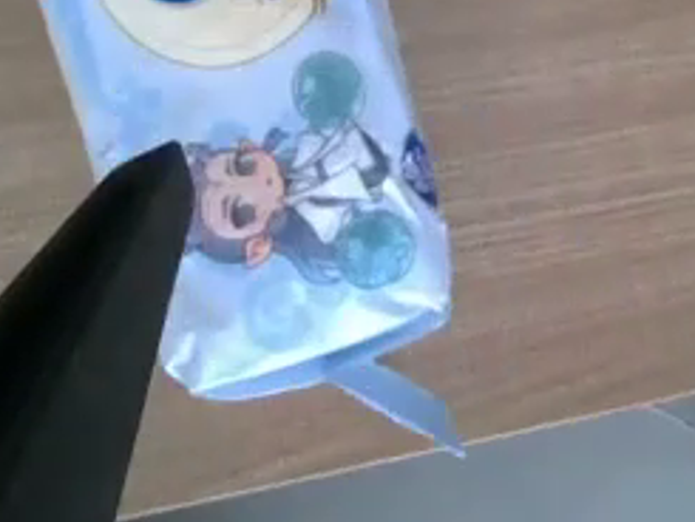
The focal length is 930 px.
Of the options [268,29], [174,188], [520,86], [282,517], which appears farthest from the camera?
[282,517]

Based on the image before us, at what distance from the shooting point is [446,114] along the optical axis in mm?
325

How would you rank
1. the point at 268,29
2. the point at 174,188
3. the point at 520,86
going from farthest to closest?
the point at 520,86 → the point at 268,29 → the point at 174,188

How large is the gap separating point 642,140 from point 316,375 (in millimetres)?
169

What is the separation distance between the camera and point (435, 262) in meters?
0.229

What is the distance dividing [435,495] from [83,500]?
3.395 ft

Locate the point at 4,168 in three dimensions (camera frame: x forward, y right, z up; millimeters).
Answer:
(325, -112, 31)

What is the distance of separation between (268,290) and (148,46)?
0.207ft

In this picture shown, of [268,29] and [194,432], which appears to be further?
[194,432]

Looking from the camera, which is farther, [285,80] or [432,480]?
[432,480]

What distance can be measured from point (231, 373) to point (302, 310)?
0.022 m

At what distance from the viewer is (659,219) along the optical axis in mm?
331

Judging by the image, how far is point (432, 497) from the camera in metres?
1.090

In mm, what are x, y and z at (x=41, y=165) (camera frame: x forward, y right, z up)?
(325, -101, 32)

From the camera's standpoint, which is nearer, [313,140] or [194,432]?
[313,140]

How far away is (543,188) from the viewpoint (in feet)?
1.080

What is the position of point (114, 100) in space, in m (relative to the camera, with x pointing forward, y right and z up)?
(0.225, -0.054, 0.038)

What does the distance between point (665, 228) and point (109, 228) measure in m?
0.265

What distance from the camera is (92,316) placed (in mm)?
96

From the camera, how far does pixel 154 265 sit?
11.6cm

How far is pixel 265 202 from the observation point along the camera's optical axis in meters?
0.221

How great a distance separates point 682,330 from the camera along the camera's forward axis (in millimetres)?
336

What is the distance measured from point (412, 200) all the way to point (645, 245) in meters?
0.140
